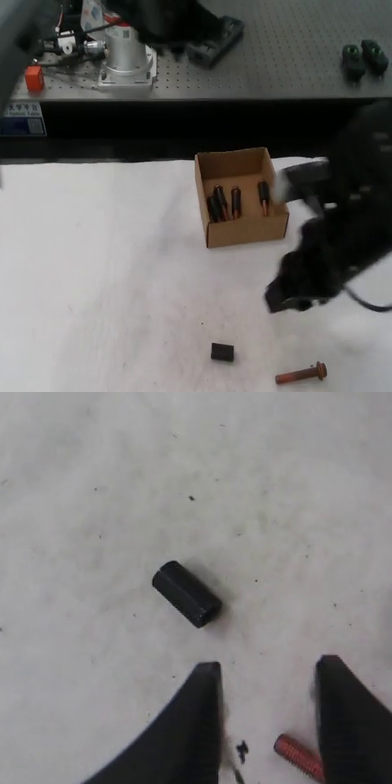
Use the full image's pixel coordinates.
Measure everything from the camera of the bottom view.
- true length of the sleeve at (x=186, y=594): 3.9 cm
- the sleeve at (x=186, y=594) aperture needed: 1.9 cm
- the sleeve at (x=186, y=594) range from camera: 22.7 cm
